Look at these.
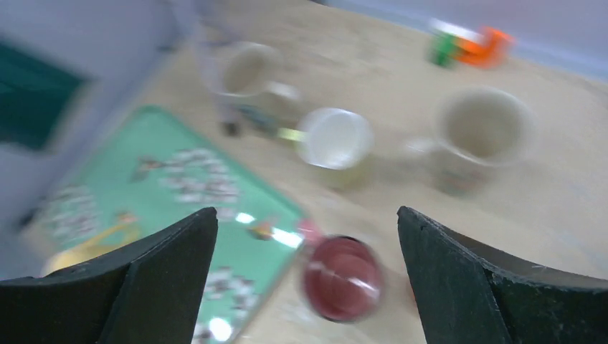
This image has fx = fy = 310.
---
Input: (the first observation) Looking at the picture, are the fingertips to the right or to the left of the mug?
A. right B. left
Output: B.
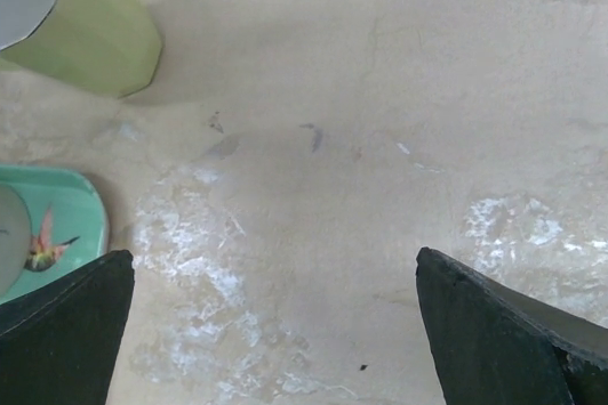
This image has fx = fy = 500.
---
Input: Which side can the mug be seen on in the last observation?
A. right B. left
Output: B.
